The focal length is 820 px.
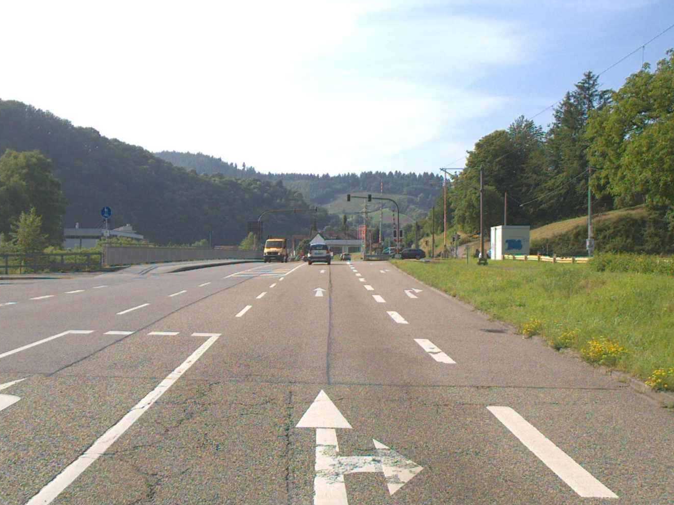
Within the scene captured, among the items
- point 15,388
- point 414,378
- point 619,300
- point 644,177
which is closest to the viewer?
point 15,388

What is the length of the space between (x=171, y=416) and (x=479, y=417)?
2.68 meters

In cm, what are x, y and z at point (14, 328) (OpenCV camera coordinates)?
(-521, 117, 1322)

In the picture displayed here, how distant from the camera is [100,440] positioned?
604 cm

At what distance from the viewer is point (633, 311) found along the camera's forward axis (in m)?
13.5

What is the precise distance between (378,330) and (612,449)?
8.36m

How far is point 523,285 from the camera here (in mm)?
21433

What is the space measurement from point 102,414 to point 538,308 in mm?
11379

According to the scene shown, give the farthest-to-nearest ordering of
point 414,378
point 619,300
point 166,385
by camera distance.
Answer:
point 619,300 > point 414,378 > point 166,385

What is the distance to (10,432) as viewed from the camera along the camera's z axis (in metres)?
6.16

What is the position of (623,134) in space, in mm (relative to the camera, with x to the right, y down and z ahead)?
(18150, -7123, 52205)

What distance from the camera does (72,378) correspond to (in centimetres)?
856

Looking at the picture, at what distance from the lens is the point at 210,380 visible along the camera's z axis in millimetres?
8763

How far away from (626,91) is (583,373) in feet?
146

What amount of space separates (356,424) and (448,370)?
10.8 ft

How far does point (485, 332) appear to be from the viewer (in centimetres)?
1458

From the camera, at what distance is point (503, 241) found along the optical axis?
234 feet

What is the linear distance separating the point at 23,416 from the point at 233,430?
171cm

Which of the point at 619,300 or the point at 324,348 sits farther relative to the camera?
the point at 619,300

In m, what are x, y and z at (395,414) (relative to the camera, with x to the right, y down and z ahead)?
(0.52, 1.37, 7.25)

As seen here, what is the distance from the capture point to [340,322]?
1570 centimetres

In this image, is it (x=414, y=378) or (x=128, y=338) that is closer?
(x=414, y=378)

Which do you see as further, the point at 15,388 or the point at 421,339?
the point at 421,339
